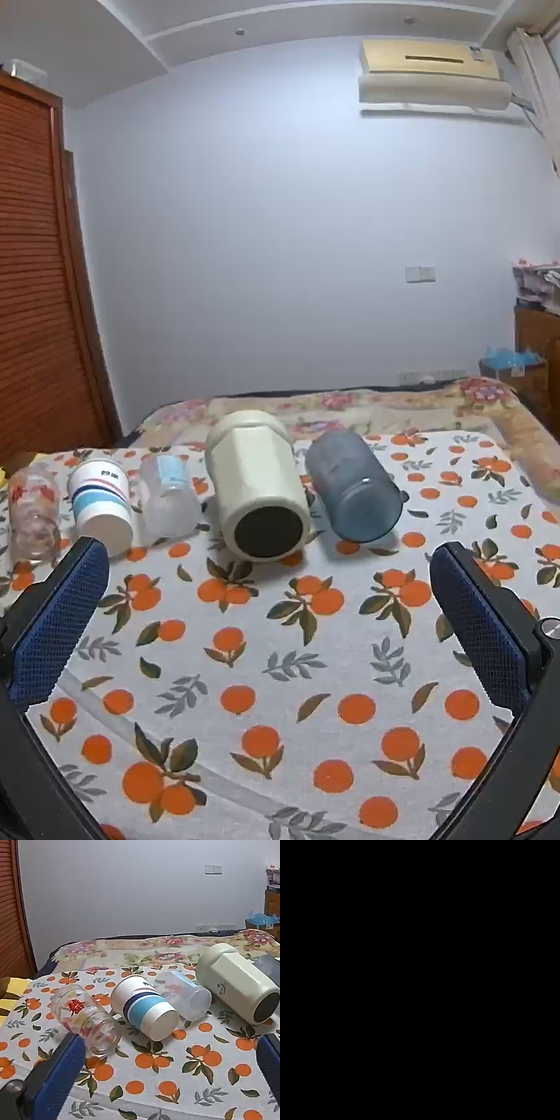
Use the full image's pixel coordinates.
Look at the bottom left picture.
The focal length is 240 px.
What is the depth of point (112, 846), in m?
1.891
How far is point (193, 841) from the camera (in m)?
1.991
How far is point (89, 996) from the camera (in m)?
0.318
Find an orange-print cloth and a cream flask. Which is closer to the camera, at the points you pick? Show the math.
Orange-print cloth: pixel (174, 1102), depth ≈ 22.8 cm
Cream flask: pixel (238, 985), depth ≈ 33.4 cm
Comparison: 22.8 < 33.4
Answer: orange-print cloth
